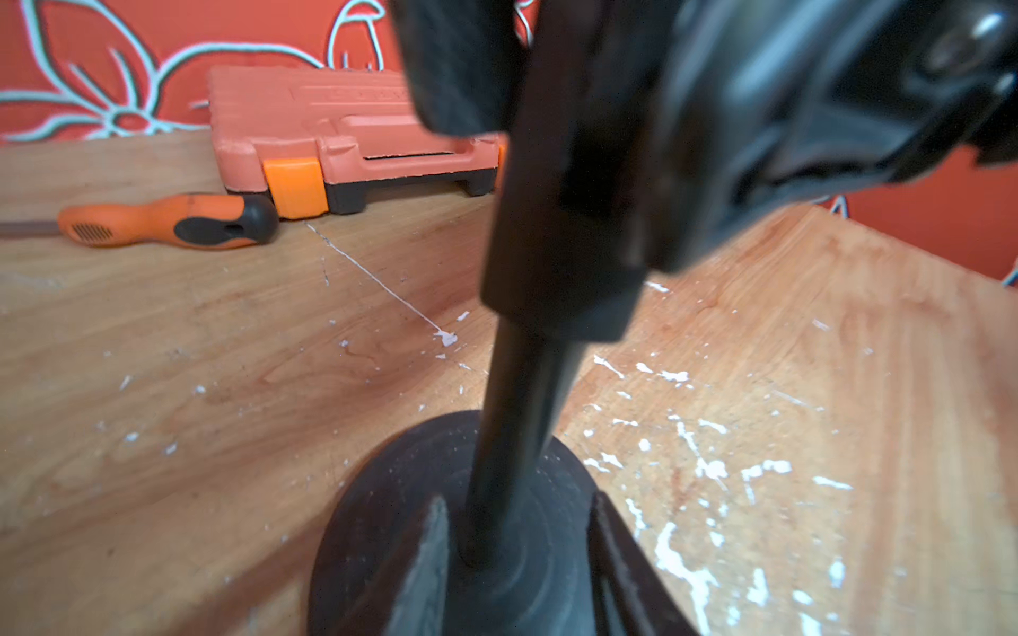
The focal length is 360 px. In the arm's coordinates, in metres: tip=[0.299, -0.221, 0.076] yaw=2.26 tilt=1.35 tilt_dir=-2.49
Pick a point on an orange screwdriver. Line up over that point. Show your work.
Orange screwdriver: pixel (207, 221)
Going straight down, the gripper lands at: (515, 509)
Offset right in the picture ≈ -0.190 m
Offset up in the picture ≈ 0.163 m
Picture right, in the arm's axes = (cos(yaw), sin(yaw)) = (cos(2.26), sin(2.26)) = (-0.636, 0.772)
Picture up, in the arm's axes = (-sin(yaw), cos(yaw)) = (-0.772, -0.636)
Move = offset right * picture right + offset up * picture up = -0.190 * (-0.636, 0.772) + 0.163 * (-0.772, -0.636) = (-0.005, -0.250) m
New position = tip + move = (0.299, -0.221) + (-0.005, -0.250) = (0.294, -0.471) m
Distance to move = sqrt((-0.005)^2 + (-0.250)^2) = 0.250 m
Lined up already (within 0.02 m)? 0.250 >= 0.02, so no
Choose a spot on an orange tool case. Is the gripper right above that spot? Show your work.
Orange tool case: pixel (316, 133)
Going straight down, the gripper lands at: (515, 509)
Offset right in the picture ≈ -0.147 m
Offset up in the picture ≈ 0.237 m
Picture right, in the arm's axes = (cos(yaw), sin(yaw)) = (cos(2.26), sin(2.26)) = (-0.636, 0.772)
Picture up, in the arm's axes = (-sin(yaw), cos(yaw)) = (-0.772, -0.636)
Move = offset right * picture right + offset up * picture up = -0.147 * (-0.636, 0.772) + 0.237 * (-0.772, -0.636) = (-0.089, -0.264) m
New position = tip + move = (0.299, -0.221) + (-0.089, -0.264) = (0.210, -0.485) m
Distance to move = sqrt((-0.089)^2 + (-0.264)^2) = 0.279 m
Lined up (within 0.02 m)? 0.279 >= 0.02, so no
